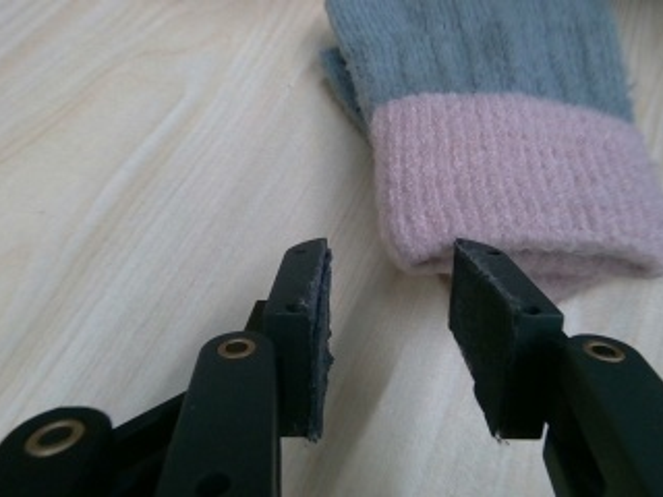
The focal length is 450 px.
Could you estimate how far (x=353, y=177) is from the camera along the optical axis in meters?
0.157

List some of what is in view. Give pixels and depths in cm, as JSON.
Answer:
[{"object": "pink cuff", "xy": [523, 187], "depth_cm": 12.6}]

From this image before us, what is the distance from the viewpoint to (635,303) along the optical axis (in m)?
0.149

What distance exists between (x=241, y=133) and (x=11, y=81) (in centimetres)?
7.9

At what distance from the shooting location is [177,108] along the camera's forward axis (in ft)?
0.525

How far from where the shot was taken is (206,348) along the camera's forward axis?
71mm

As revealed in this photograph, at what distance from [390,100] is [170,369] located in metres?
0.105

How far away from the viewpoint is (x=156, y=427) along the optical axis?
0.066m

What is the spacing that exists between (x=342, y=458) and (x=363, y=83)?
0.116 meters

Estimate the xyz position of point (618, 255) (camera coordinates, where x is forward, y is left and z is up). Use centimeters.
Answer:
(12.4, -8.2, -0.2)

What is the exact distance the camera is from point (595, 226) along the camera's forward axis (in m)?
0.121

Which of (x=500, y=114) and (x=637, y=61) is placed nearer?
(x=500, y=114)

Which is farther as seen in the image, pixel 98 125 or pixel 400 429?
pixel 98 125

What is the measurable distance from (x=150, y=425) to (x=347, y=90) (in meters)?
0.134

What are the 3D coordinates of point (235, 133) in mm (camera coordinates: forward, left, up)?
(158, 33, 40)

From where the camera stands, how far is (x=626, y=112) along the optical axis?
0.500ft

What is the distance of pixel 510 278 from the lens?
0.266ft
